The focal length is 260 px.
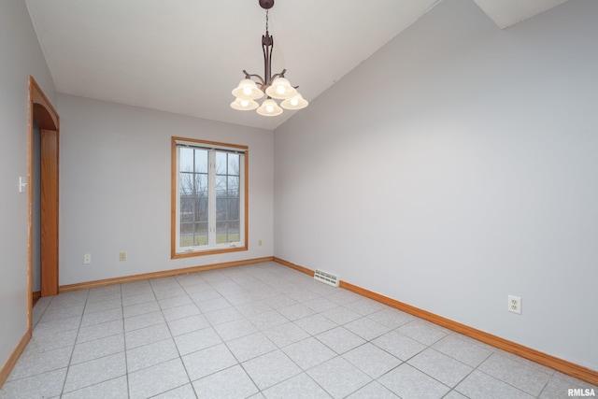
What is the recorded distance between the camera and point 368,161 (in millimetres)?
3074

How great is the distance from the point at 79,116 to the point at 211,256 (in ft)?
8.34

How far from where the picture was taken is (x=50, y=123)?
2822mm

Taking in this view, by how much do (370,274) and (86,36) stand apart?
3735 millimetres

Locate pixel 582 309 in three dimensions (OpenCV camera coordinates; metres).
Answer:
(1.82, 0.71, 1.67)

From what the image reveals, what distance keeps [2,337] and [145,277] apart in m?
2.13

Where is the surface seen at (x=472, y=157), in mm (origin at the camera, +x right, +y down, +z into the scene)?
(1458, -354, 2197)

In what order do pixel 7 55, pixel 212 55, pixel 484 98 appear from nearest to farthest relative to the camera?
pixel 7 55
pixel 484 98
pixel 212 55

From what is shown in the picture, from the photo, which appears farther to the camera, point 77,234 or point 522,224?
point 77,234

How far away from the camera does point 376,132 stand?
3.00 meters

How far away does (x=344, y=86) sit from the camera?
3420 millimetres

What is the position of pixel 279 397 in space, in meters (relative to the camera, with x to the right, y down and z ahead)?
(-0.11, 1.13, 1.50)

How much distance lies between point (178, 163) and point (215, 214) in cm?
97

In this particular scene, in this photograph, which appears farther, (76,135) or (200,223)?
(200,223)

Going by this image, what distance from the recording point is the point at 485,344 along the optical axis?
2076 millimetres

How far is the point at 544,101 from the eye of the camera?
1.83 metres

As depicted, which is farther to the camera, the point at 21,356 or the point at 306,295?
the point at 306,295

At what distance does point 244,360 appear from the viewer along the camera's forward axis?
6.06 ft

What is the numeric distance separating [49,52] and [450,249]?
13.9 feet

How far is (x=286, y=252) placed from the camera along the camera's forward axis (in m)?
4.53

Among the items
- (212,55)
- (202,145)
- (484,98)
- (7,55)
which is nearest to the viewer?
(7,55)

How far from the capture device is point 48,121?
276 cm

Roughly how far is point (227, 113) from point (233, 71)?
1.03 m
